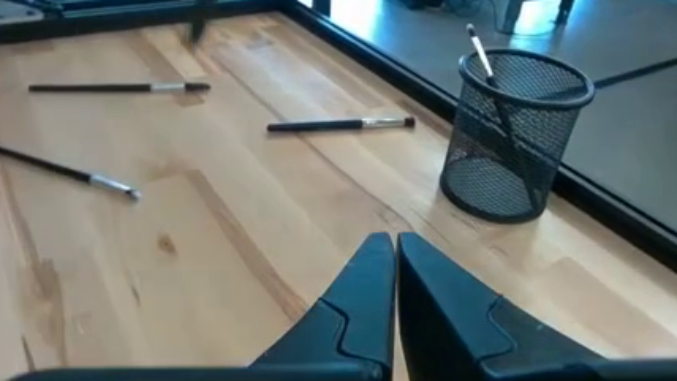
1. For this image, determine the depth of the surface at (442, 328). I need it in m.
0.073 m
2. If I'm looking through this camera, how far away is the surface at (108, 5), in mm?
607 mm
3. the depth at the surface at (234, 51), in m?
0.567 m
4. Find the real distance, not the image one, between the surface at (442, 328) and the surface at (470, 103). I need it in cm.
29.4 cm
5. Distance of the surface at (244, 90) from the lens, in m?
0.492 m
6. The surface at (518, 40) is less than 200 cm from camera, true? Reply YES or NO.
NO
